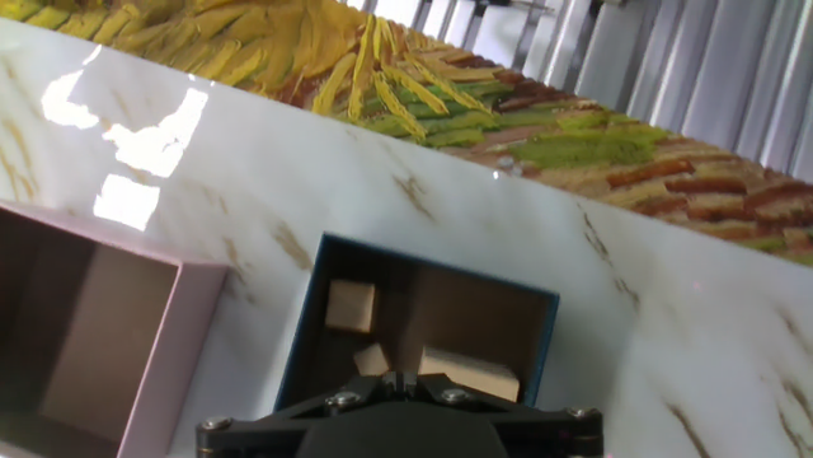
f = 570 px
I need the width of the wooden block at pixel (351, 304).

1.2 inches.

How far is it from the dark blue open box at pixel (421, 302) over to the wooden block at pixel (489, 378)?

3.4 inches.

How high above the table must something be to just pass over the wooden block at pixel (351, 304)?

1.2 inches.

